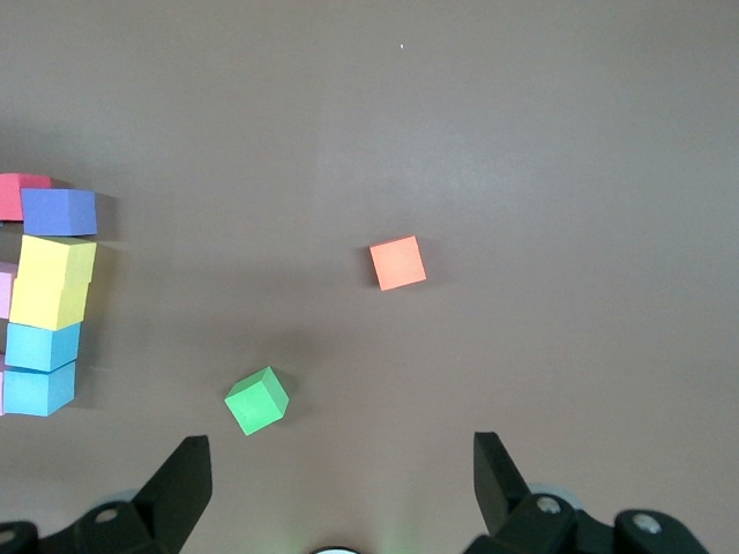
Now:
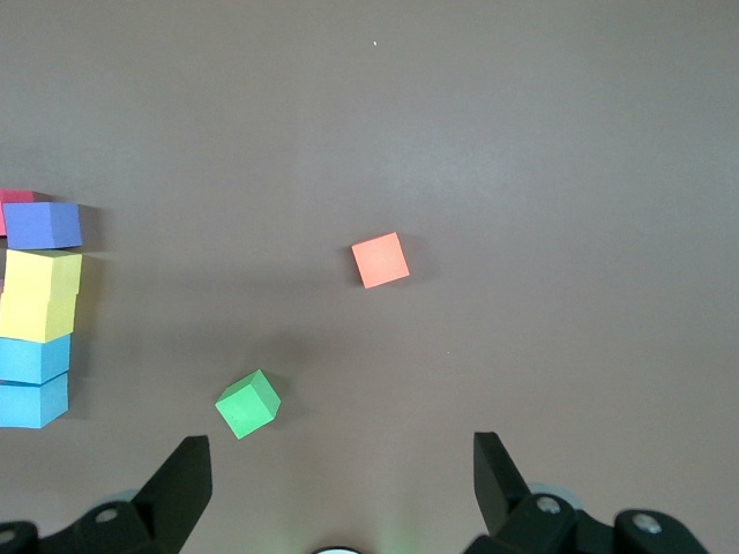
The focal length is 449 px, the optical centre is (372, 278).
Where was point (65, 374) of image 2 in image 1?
[73, 362]
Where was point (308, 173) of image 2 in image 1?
[329, 173]
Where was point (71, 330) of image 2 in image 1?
[81, 319]
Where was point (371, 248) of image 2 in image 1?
[389, 251]
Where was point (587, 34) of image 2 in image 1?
[612, 48]
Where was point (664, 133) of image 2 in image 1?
[683, 150]
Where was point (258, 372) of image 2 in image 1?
[268, 369]
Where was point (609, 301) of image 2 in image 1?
[620, 314]
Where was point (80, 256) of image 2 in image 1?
[94, 245]
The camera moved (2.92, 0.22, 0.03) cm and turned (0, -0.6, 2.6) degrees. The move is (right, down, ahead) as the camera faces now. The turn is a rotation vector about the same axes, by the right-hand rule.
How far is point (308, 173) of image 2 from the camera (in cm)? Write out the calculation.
In image 1: (329, 173)
Lens distortion: small
Without the rotation = (329, 173) rotated by (0, 0.6, -2.6) degrees = (329, 175)
Disparity in x = 329 - 308 = 21 px
Pixels from centre = 329 - 372 = -43 px
Depth = (focal length * move right - pixels from centre * move ahead) / disparity = (449 * 2.92 - (-43) * 0.03) / 21 = (1311.08 - (-1.29)) / 21 = 1312.37 / 21 = 62.5 cm
